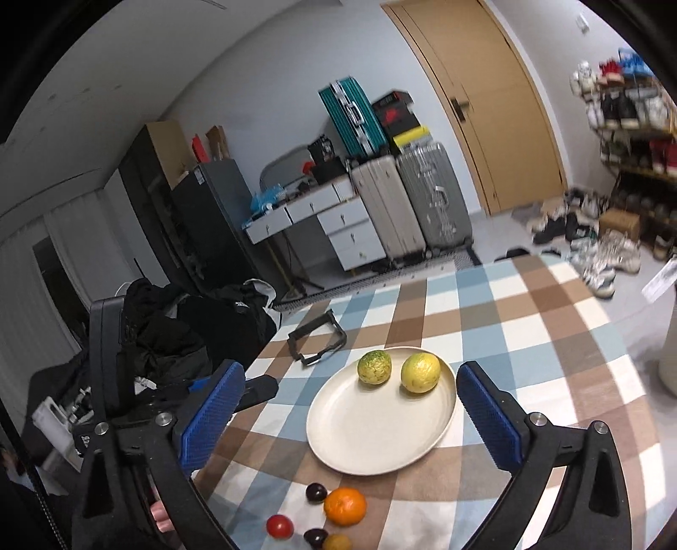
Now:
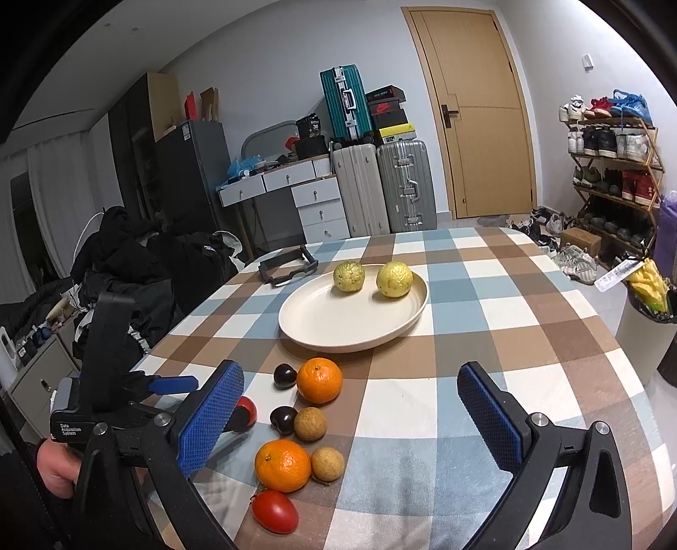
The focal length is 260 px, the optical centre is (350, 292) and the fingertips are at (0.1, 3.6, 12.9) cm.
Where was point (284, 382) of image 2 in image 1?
[315, 500]
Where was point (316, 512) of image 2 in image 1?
out of view
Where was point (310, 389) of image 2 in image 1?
[336, 519]
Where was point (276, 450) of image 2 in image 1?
out of view
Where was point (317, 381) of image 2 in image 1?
[341, 514]
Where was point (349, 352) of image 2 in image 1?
[375, 474]
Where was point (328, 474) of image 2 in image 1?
out of view
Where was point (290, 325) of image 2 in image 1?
[317, 440]
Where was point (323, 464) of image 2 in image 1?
out of view
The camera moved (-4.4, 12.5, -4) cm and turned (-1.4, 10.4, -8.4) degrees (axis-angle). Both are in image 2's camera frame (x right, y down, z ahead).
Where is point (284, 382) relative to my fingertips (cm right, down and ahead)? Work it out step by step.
Same point in image 1: (315, 500)
Lens distortion: too large to triangulate
Depth ~ 25.4 cm
Right of the camera ~ -7.0 cm
Down from the camera ~ 9.4 cm
From the fingertips = (right, down, depth) - fingertips = (-7.0, 9.4, 25.4) - (0.1, 3.6, 12.9) = (-7.1, 5.8, 12.5) cm
Between the fingers? no
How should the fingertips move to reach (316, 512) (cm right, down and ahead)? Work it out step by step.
Same point in image 1: out of view, so can't triangulate
Depth ~ 13.5 cm
Right of the camera ~ -2.4 cm
Down from the camera ~ 15.8 cm
From the fingertips = (right, down, depth) - fingertips = (-2.4, 15.8, 13.5) - (0.1, 3.6, 12.9) = (-2.5, 12.2, 0.6) cm
Between the fingers? no
